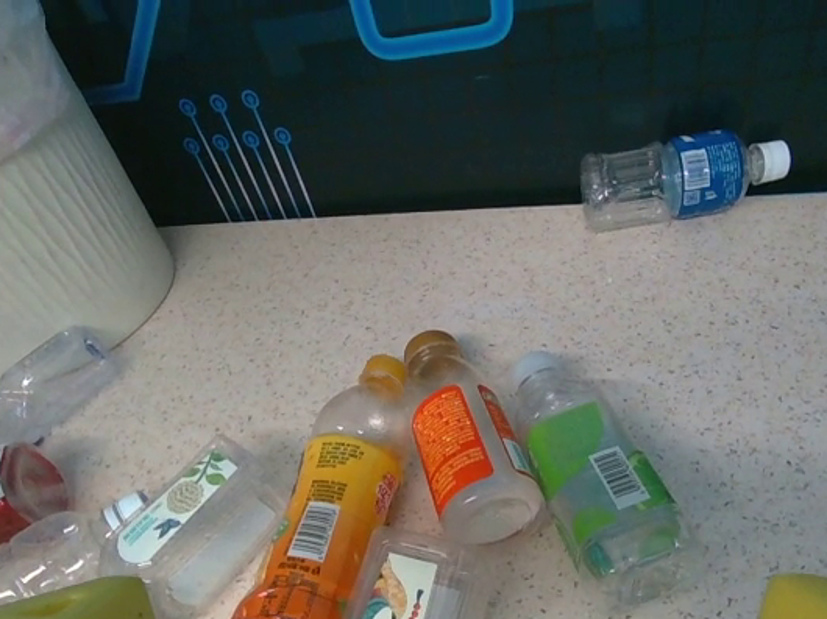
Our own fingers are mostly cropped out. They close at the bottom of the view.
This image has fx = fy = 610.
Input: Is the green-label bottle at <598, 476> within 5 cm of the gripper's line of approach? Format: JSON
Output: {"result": false}
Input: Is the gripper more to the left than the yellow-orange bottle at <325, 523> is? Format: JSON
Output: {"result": false}
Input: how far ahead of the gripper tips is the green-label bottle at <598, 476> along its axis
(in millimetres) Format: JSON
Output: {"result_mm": 186}
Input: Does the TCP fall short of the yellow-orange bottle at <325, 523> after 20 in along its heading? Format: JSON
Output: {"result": false}
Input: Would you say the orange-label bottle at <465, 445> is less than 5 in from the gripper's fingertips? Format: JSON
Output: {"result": false}
